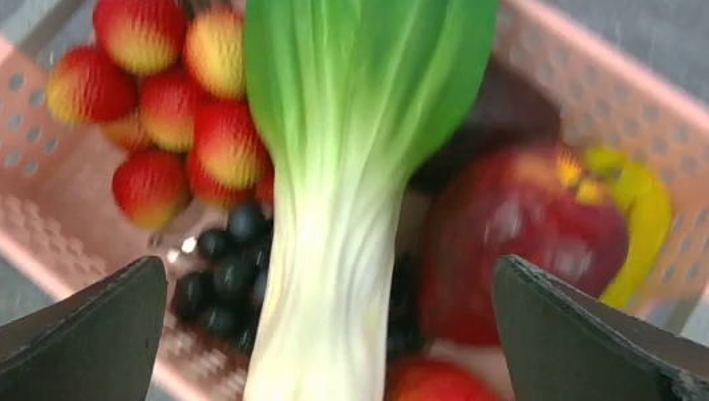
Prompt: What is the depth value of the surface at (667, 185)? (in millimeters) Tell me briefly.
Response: About 264 millimetres.

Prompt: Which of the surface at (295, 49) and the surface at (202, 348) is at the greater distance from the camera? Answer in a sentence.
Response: It's the surface at (202, 348).

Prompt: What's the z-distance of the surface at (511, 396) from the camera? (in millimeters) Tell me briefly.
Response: Somewhere near 274 millimetres.

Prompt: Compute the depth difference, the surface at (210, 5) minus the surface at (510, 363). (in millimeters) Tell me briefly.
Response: About 117 millimetres.

